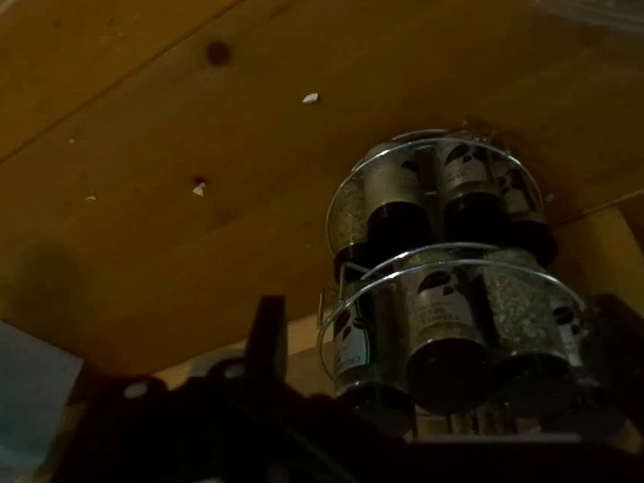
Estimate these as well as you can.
how far away is the spot at (603,75) from the camera in this shot
Answer in meters. Answer: 0.400
Can you tell how far the spot at (202,292) is from the camera (meters)? Answer: 0.597
So is the spot at (149,280) further from the camera than 0.45 meters, would you say? Answer: yes
Estimate depth: the spot at (383,136). Answer in meters. Answer: 0.450
Kindly provide the distance between the spot at (603,75) and the spot at (149,280). Answer in meters. Answer: 0.459
